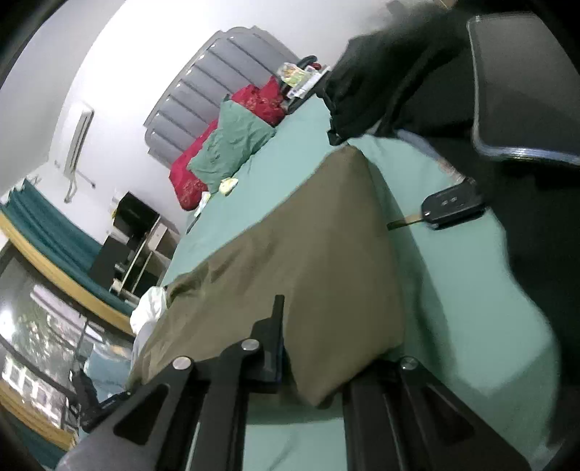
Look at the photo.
Between the spot at pixel (150, 145) and the car key, which is nearer the lens?
The car key
